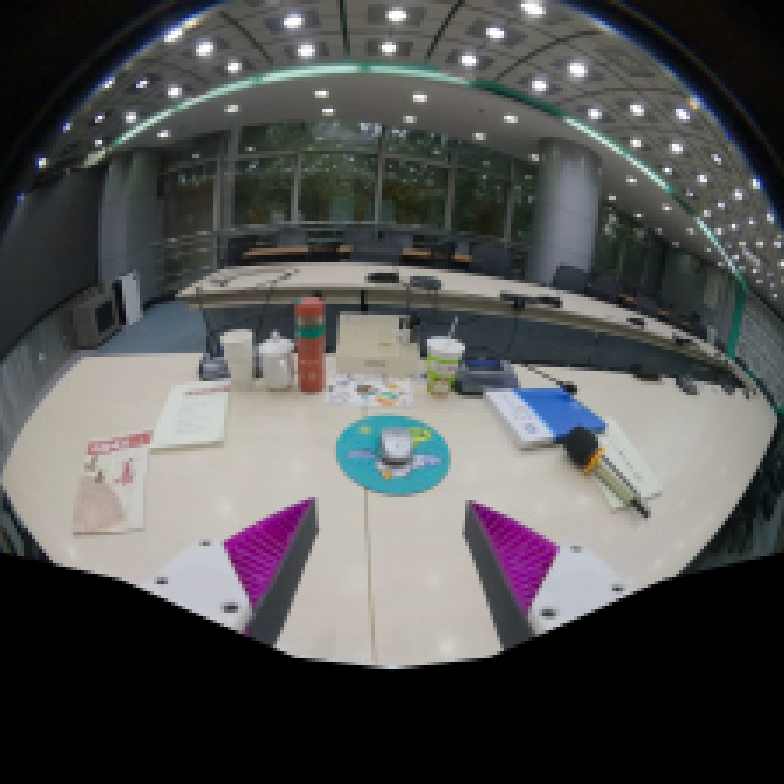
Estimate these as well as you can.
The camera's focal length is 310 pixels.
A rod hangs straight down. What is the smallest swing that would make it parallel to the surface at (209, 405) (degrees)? 90
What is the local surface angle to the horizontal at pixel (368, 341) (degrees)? 33
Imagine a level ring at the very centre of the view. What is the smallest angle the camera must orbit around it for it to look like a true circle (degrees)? 58
